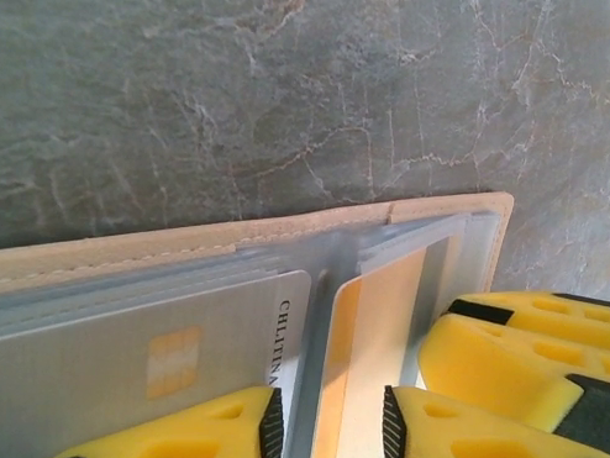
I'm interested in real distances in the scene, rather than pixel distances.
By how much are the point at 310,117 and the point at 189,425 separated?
0.06m

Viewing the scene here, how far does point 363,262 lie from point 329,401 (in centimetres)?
3.4

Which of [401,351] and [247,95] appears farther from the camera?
[401,351]

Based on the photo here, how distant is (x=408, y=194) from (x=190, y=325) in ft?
0.20

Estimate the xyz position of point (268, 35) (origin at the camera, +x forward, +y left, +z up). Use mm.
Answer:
(77, 6, 31)

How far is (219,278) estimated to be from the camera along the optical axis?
0.276 feet

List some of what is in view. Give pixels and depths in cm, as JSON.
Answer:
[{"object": "grey-white card", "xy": [122, 363], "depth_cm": 7.4}]

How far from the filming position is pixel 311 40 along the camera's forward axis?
0.08 m

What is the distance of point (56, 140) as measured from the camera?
0.06 meters

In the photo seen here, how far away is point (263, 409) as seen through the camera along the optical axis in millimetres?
79

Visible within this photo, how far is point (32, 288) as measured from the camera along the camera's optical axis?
0.07 metres

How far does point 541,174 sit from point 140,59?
144 mm

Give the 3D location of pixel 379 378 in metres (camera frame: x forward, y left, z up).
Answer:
(0.128, -0.020, -0.040)

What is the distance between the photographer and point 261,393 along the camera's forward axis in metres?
0.09

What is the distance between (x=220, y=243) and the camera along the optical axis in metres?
0.08

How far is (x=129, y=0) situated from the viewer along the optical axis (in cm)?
6.3

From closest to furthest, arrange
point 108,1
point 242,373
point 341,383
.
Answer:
1. point 108,1
2. point 242,373
3. point 341,383
